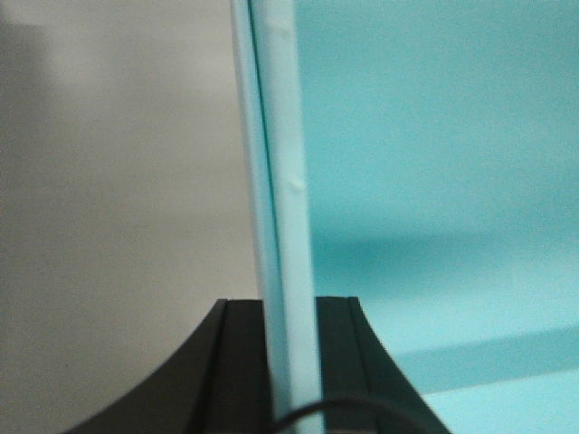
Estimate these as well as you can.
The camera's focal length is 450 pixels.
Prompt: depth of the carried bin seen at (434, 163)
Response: 182 millimetres.

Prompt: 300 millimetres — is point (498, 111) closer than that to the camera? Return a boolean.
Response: True

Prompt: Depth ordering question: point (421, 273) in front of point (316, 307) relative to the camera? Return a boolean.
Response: False

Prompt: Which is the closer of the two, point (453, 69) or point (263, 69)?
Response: Point (263, 69).

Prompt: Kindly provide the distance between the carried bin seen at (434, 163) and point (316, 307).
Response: 109 millimetres.

